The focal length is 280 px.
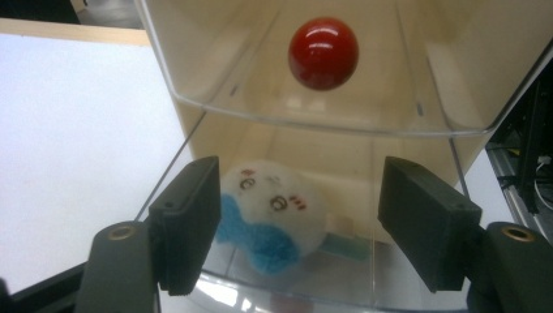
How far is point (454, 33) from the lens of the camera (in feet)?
0.470

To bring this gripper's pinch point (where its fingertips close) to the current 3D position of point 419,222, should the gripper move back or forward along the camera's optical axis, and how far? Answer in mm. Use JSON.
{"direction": "back", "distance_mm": 36}

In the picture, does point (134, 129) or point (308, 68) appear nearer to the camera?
point (308, 68)

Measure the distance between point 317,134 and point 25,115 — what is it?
0.294 meters

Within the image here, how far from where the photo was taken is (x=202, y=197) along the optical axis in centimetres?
8.1

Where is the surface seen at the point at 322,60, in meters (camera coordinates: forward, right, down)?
(0.066, 0.011, -0.022)

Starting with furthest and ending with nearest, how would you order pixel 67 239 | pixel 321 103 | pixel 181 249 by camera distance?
pixel 321 103 > pixel 67 239 > pixel 181 249

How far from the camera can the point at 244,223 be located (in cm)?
13.8

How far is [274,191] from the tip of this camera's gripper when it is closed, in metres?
0.034

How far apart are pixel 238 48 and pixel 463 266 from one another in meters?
0.134

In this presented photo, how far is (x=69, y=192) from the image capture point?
8.59 inches

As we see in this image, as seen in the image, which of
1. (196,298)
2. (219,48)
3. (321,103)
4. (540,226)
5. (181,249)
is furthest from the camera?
(540,226)

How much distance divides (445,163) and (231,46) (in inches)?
4.80

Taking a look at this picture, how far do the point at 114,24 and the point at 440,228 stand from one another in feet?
8.109

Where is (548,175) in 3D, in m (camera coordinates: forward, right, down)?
(1.016, 0.982, 0.069)

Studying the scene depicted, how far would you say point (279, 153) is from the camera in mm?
217

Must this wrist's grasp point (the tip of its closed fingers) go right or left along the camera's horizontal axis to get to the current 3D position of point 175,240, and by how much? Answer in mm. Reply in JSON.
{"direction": "left", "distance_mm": 33}

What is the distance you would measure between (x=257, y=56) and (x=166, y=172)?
132 millimetres

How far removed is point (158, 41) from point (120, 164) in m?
0.173

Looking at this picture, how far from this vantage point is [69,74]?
338 mm

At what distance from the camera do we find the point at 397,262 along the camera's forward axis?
16.8 cm

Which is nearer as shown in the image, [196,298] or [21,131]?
[196,298]

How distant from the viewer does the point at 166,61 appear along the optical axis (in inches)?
4.09

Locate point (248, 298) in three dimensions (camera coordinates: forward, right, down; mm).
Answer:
(163, -16, 82)

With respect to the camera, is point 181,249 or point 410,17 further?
point 410,17

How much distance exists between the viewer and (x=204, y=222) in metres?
0.082

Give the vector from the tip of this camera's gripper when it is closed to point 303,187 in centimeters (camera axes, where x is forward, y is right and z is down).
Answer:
(3.6, 0.5, 1.0)
